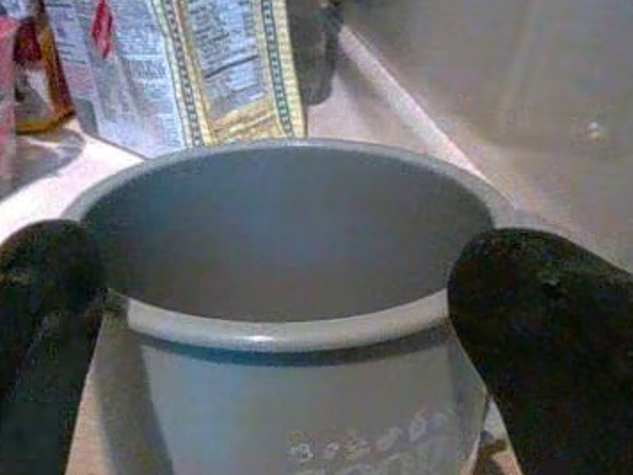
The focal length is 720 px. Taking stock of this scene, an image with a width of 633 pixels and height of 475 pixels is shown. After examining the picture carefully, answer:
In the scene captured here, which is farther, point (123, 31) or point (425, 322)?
point (123, 31)

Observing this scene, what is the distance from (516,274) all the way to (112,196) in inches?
3.17

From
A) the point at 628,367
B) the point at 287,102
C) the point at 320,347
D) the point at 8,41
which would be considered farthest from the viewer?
the point at 287,102

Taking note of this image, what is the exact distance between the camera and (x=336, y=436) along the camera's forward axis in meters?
0.105

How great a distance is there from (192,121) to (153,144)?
0.123ft

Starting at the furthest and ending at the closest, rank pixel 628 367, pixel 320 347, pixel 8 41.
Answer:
pixel 8 41
pixel 320 347
pixel 628 367

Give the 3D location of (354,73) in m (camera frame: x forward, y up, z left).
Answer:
(0.463, 0.106, -0.024)

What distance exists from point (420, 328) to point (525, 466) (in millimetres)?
21

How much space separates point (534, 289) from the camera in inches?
3.37

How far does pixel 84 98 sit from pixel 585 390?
38.8 centimetres

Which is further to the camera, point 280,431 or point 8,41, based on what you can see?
point 8,41

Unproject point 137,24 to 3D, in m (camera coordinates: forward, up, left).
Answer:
(0.331, 0.102, 0.086)

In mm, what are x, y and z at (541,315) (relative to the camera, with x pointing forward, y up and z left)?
(84, -9, -25)

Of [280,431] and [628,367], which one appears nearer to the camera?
[628,367]

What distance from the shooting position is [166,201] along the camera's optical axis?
0.153 m

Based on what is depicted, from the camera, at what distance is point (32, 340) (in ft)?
0.233

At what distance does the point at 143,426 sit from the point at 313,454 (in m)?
0.027

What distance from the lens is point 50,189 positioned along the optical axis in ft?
1.178

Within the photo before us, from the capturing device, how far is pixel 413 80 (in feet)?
1.205

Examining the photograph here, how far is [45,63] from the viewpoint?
0.431 meters

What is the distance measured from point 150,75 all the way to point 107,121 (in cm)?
7.2

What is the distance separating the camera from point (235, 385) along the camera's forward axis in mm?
100

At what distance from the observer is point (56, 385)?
0.080m
